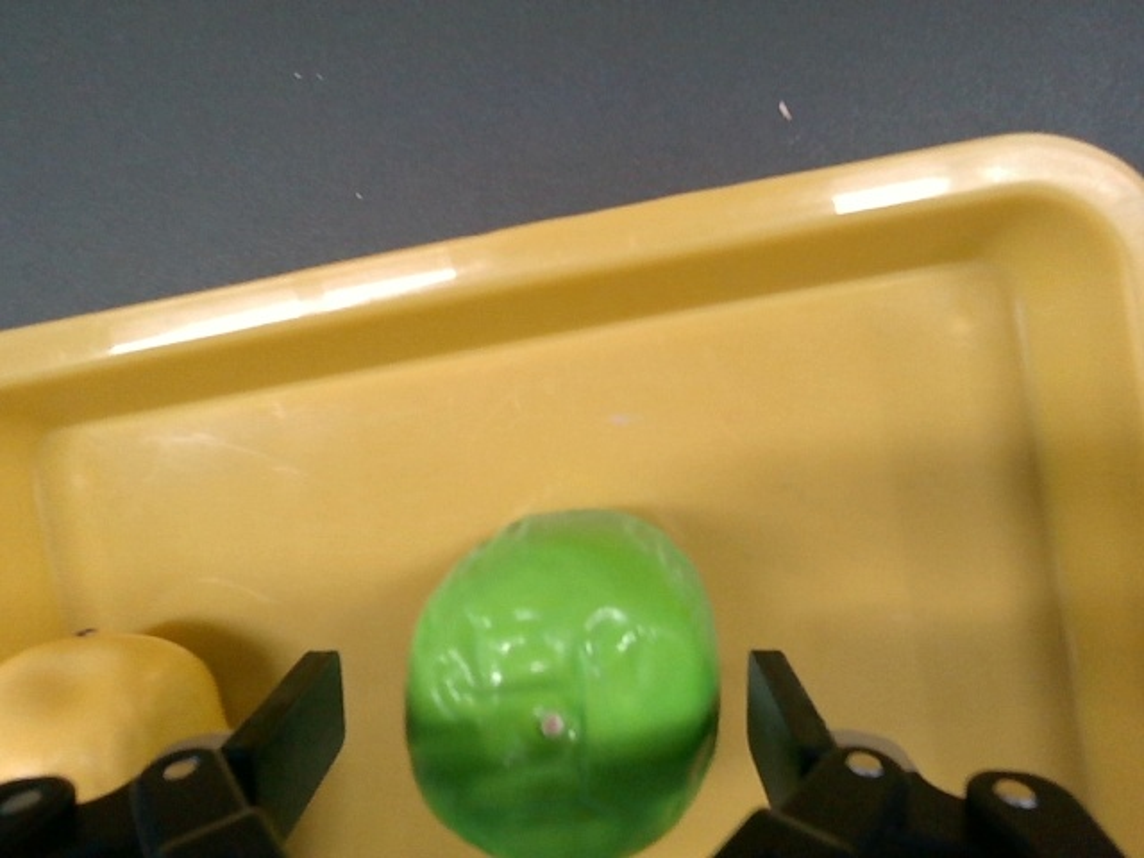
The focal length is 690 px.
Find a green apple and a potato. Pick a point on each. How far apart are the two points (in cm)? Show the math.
Green apple: pixel (563, 689), depth ≈ 12.7 cm
Potato: pixel (90, 706), depth ≈ 16.6 cm
Difference in the image plane ≈ 11.7 cm
Depth difference = 16.6 - 12.7 = 3.9 cm
Distance = √(difference in the image plane² + depth difference²) = √(11.7² + 3.9²) = 12.3 cm
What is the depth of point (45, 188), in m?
0.207
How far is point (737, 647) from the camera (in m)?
0.194
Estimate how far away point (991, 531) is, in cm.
18.7
